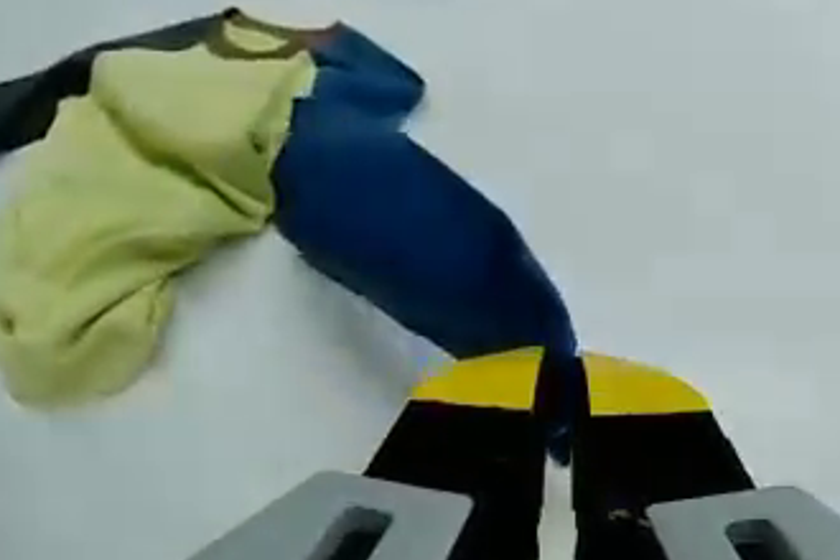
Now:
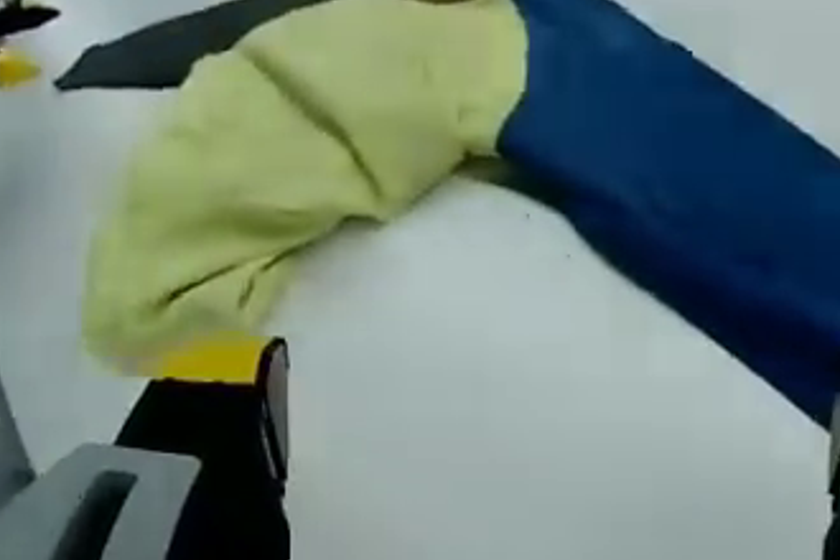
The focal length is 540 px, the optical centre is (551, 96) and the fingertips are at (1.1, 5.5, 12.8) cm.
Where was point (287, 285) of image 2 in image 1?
[177, 304]
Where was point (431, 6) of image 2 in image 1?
[250, 62]
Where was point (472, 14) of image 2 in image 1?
[281, 80]
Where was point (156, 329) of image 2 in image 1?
[77, 355]
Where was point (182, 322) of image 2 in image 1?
[100, 344]
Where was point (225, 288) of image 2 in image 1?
[133, 310]
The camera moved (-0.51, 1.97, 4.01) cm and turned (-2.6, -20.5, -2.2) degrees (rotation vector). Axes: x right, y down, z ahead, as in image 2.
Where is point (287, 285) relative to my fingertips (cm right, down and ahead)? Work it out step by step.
Same point in image 1: (177, 304)
Lens distortion: too large to triangulate
Depth ~ 20.1 cm
Right of the camera ~ -11.3 cm
Down from the camera ~ 8.1 cm
From the fingertips = (right, down, depth) - fingertips = (-11.3, 8.1, 20.1) - (1.1, 5.5, 12.8) = (-12.4, 2.6, 7.3) cm
If I closed now, would that point be between the fingertips? no
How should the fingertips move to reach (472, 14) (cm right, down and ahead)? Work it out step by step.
Same point in image 1: (281, 80)
Lens distortion: significant, but it mostly cancels in the depth
With the camera's turn undone = (281, 80) rotated by (2.6, 20.5, 2.2) degrees = (494, 52)
Parallax in y = 52 - 14 = 38 px
Pixels from centre = 52 - 96 = -44 px
Depth = (focal length * move down - pixels from centre * move ahead) / parallax = (540 * 1.97 - (-44) * 4.01) / 38 = (1063.8 - (-176.44)) / 38 = 1240.24 / 38 = 32.6 cm
Right of the camera = (x - centre x) * depth / focal length = (472 - 551) * 32.6 / 540 = -4.8 cm
Down from the camera = (y - centre y) * depth / focal length = (14 - 96) * 32.6 / 540 = -5.0 cm
From the fingertips = (right, down, depth) - fingertips = (-4.8, -5.0, 32.6) - (1.1, 5.5, 12.8) = (-5.9, -10.5, 19.8) cm
If I closed now, would that point be between the fingertips? no
